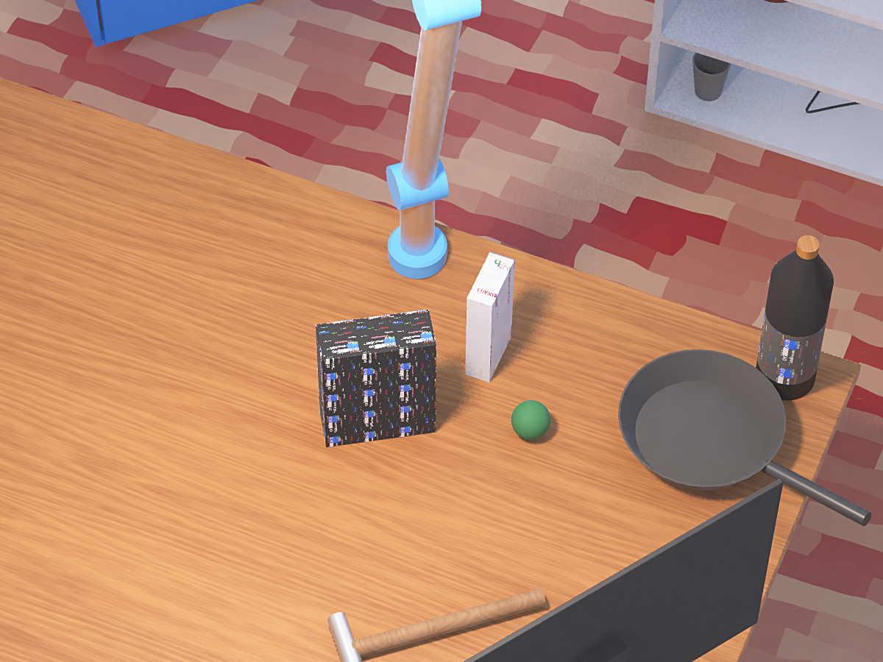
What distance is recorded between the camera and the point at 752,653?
4.533 metres

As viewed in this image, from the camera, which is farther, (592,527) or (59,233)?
(59,233)

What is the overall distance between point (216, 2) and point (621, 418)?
5.464 ft

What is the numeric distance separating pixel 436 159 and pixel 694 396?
513 mm

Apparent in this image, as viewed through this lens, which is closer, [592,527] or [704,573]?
[704,573]

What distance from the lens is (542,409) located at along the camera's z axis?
13.142ft

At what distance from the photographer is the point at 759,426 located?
4048 mm

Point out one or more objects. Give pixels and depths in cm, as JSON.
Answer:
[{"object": "box", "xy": [377, 377], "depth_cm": 391.0}, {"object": "bottle", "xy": [795, 320], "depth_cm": 392.6}]

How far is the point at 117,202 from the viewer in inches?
169.11

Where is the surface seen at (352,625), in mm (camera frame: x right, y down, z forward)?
(-122, 404, 3850)

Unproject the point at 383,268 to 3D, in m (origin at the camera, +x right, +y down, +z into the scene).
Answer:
(-0.088, -0.093, 4.221)

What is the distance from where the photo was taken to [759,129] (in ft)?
16.985

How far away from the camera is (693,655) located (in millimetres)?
3718

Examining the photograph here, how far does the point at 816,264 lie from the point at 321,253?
2.585 feet

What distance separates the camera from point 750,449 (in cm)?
402.3

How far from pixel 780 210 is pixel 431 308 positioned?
1120 mm

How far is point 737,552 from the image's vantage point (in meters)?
3.565
